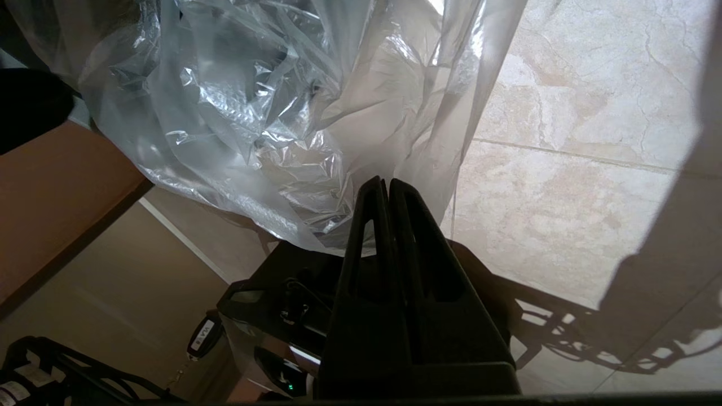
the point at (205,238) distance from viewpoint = 106.4 cm
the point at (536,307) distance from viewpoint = 60.8 cm
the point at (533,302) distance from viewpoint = 60.1 cm
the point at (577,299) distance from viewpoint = 54.8 cm
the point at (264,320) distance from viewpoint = 47.7 cm
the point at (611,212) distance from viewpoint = 41.5 cm
